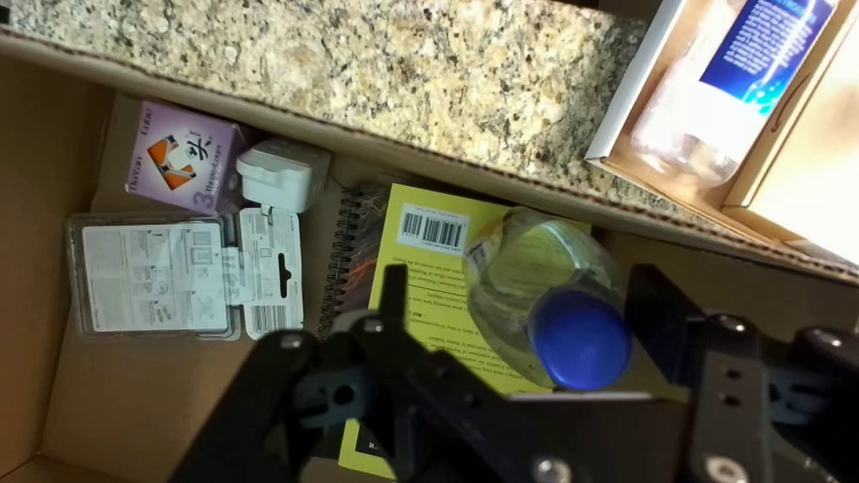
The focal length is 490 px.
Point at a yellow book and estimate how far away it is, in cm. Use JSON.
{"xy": [437, 222], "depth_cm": 33.4}
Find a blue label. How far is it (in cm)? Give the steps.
Location: (776, 27)
Edges: (734, 23), (800, 63)
Apparent size = √((800 - 734)² + (63 - 23)²) = 77 px
Real size ≈ 4.6 cm
Distance = focal length · real size / apparent size = 490 · 4.6 / 77 = 29.3 cm
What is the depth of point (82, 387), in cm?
40.1
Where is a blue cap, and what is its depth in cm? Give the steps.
Location: (580, 334)
Edges: (540, 360), (621, 316)
Apparent size = √((621 - 540)² + (360 - 316)²) = 92 px
Real size ≈ 3.0 cm
Distance = focal length · real size / apparent size = 490 · 3.0 / 92 = 16.0 cm
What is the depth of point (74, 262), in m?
0.364
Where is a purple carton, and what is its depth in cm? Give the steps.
Location: (189, 145)
Edges: (135, 145), (236, 173)
Apparent size = √((236 - 135)² + (173 - 145)²) = 105 px
Real size ≈ 6.4 cm
Distance = focal length · real size / apparent size = 490 · 6.4 / 105 = 29.9 cm
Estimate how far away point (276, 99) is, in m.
0.373
